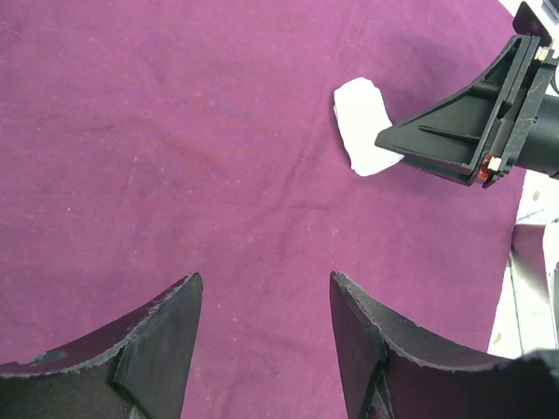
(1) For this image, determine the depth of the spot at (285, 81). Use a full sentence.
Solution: The z-distance from the camera to the spot at (285, 81) is 29.3 centimetres.
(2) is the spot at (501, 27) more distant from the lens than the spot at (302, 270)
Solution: yes
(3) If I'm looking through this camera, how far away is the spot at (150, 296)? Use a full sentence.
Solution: The spot at (150, 296) sits 24.4 centimetres from the camera.
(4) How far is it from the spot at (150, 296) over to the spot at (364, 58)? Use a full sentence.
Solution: As the crow flies, the spot at (150, 296) to the spot at (364, 58) is 27.0 centimetres.
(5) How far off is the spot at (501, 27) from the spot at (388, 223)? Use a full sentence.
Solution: The direct distance between the spot at (388, 223) and the spot at (501, 27) works out to 29.2 centimetres.
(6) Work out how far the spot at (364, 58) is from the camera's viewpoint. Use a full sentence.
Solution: From the viewpoint of this photo, the spot at (364, 58) is 33.0 centimetres away.
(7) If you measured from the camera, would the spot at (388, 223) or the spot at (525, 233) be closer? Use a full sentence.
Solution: Between the spot at (525, 233) and the spot at (388, 223), the nearer to the camera turns out to be the spot at (388, 223).
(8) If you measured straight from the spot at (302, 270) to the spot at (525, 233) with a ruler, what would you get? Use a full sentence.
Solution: A string stretched from the spot at (302, 270) to the spot at (525, 233) would measure 29.6 centimetres.
